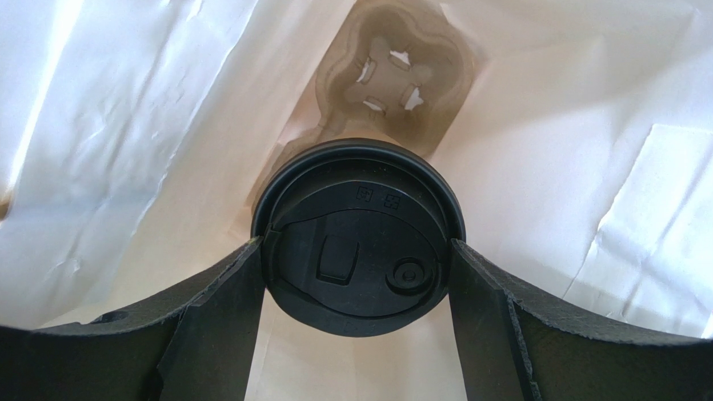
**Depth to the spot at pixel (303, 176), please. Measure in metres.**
0.139 metres

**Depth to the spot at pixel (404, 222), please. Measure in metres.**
0.134 metres

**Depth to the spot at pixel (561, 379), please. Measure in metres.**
0.064 metres

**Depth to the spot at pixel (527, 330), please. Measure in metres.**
0.077 metres

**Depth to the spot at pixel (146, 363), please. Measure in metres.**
0.064 metres

